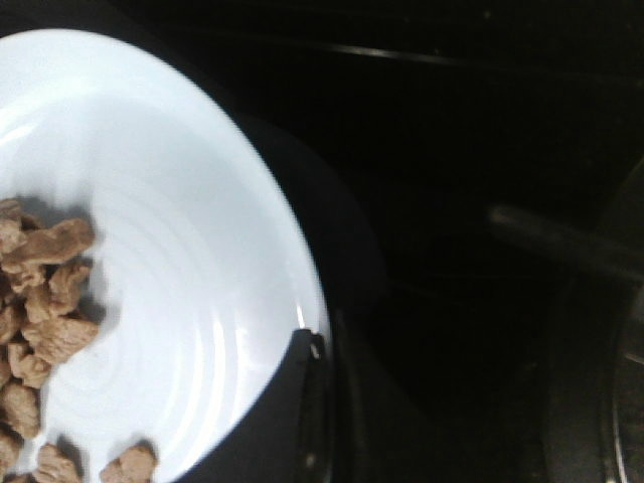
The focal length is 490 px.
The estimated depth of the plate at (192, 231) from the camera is 15cm.
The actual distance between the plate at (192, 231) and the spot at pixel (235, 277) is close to 2cm.
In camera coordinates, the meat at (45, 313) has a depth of 16cm.
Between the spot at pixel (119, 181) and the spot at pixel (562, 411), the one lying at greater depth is the spot at pixel (119, 181).
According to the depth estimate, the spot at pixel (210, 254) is 14cm from the camera.
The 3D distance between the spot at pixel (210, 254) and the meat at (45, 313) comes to 6cm.
